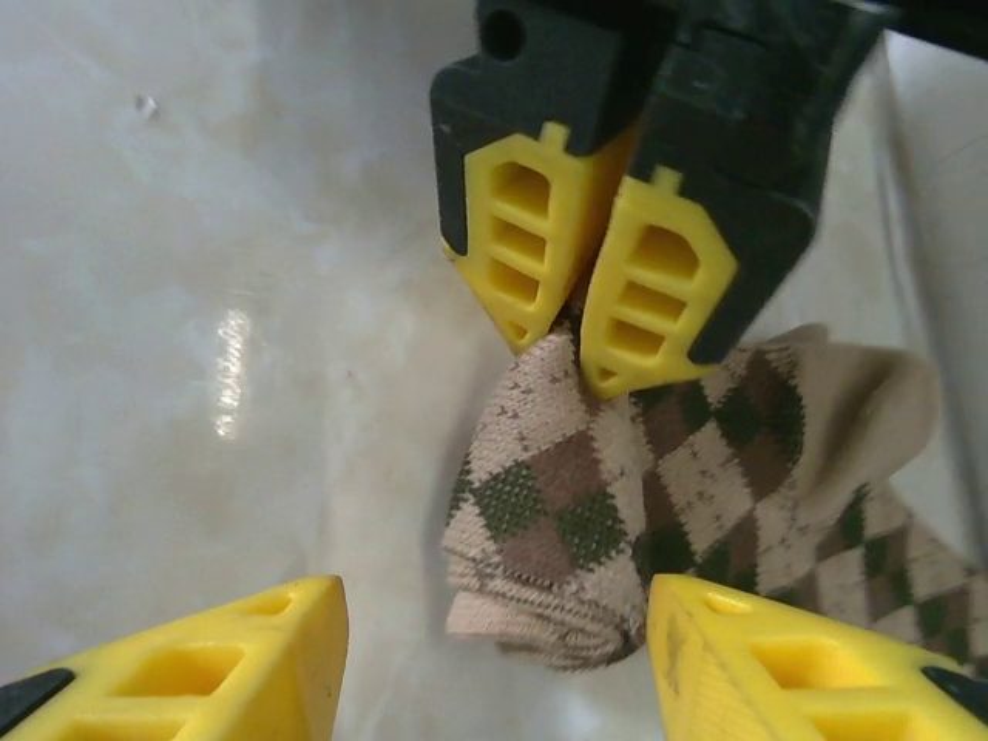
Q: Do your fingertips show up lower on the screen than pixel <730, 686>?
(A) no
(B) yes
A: (A)
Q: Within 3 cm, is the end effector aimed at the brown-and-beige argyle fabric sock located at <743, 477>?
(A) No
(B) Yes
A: (A)
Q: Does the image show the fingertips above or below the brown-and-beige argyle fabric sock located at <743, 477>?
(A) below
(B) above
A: (A)
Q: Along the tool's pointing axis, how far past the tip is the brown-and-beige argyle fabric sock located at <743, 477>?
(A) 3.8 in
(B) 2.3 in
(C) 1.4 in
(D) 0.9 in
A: (B)
